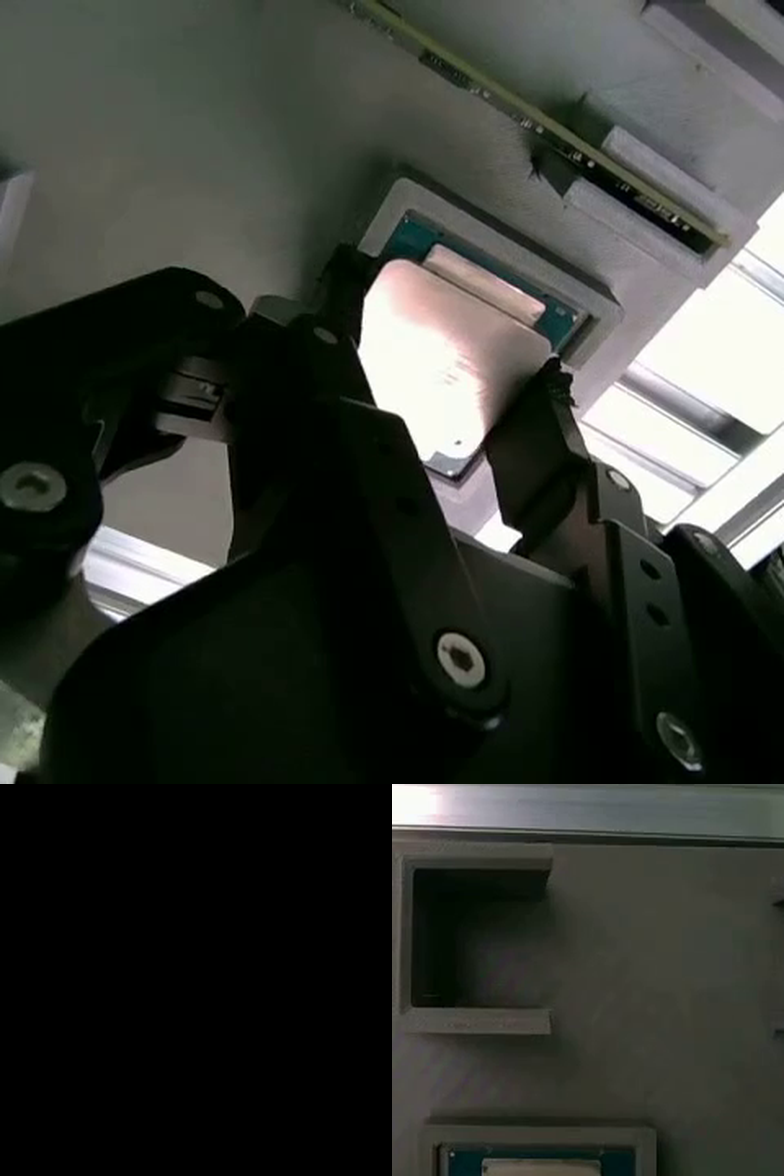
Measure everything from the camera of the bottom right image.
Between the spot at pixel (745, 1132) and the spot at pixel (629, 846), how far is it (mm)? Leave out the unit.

81

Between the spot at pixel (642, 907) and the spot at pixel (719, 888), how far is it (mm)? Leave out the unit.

21

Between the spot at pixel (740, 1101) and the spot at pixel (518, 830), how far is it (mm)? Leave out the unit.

93

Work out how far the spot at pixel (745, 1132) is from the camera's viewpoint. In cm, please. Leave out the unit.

17.0

